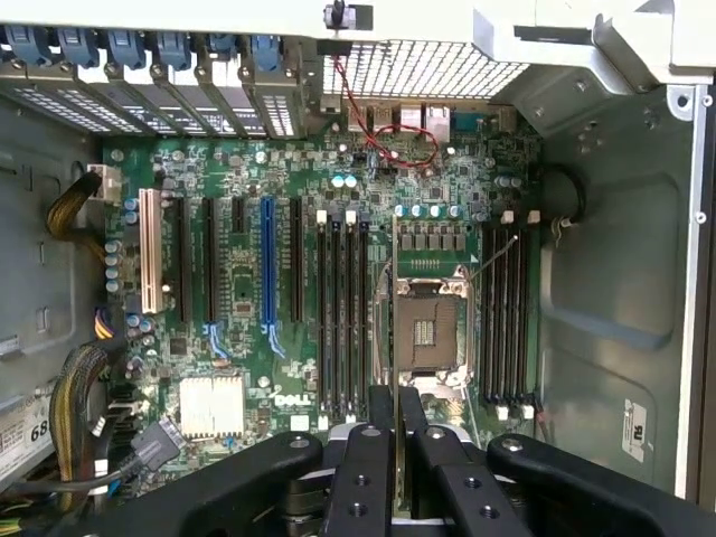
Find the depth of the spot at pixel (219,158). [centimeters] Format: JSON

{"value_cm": 31.8}

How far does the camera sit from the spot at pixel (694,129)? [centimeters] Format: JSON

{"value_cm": 19.4}

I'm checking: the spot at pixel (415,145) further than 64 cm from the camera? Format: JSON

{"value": false}

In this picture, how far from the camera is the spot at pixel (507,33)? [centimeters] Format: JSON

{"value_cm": 19.3}

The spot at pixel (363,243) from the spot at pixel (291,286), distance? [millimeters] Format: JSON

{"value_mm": 61}

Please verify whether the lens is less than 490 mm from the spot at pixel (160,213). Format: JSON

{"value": true}

